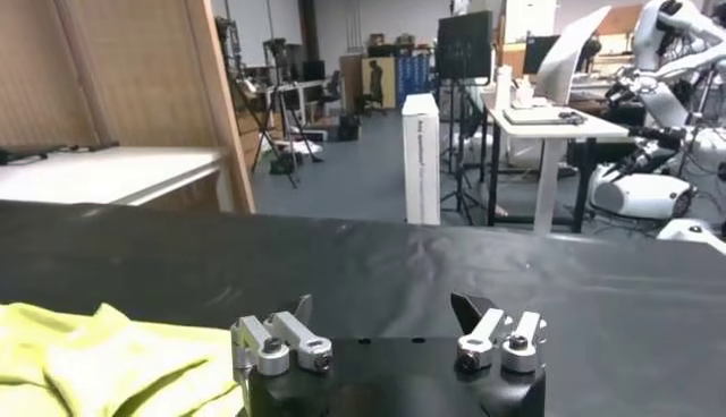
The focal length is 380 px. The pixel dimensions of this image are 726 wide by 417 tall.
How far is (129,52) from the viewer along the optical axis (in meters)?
1.50

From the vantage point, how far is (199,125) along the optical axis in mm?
1594

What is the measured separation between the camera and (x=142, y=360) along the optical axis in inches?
13.91

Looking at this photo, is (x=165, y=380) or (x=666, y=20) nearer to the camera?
(x=165, y=380)

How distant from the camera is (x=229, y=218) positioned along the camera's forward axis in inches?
27.11

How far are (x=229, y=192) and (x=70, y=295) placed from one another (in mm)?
926

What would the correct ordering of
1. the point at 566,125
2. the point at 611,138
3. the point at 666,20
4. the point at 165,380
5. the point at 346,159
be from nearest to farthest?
the point at 165,380
the point at 566,125
the point at 666,20
the point at 611,138
the point at 346,159

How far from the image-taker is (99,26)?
4.799 ft

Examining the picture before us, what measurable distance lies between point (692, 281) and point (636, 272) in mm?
53

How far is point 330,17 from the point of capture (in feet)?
20.88

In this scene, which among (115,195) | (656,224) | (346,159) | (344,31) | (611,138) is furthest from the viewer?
(344,31)

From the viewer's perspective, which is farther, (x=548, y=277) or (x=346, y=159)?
(x=346, y=159)

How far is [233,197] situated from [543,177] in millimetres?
1153

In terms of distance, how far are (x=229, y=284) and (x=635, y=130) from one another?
133.3 centimetres

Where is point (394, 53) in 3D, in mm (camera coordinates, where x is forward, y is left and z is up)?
(6540, -519, 2831)

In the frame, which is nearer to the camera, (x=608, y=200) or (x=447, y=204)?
(x=608, y=200)

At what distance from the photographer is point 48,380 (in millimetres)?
342

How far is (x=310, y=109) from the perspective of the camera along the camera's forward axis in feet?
20.52

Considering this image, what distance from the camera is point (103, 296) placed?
474 millimetres

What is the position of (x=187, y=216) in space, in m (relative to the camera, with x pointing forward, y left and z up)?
(0.708, 0.337, -0.004)

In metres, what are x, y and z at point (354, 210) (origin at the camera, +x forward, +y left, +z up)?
(2.850, 0.078, 0.035)

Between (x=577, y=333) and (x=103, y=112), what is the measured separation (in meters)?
1.90

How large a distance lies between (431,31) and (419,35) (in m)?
0.23
